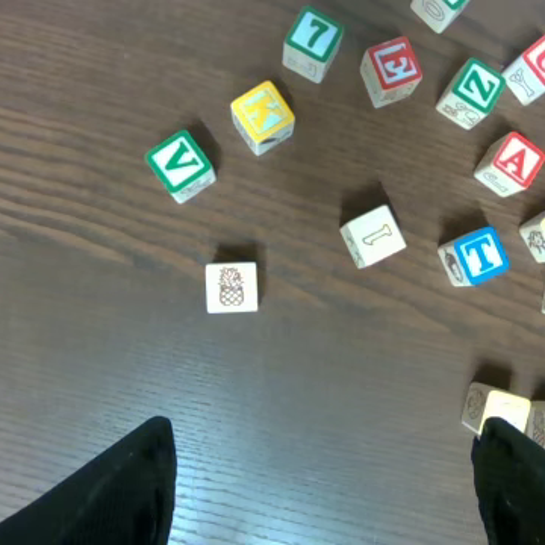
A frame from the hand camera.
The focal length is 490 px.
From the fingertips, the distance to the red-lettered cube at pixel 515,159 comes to 28.5 cm.
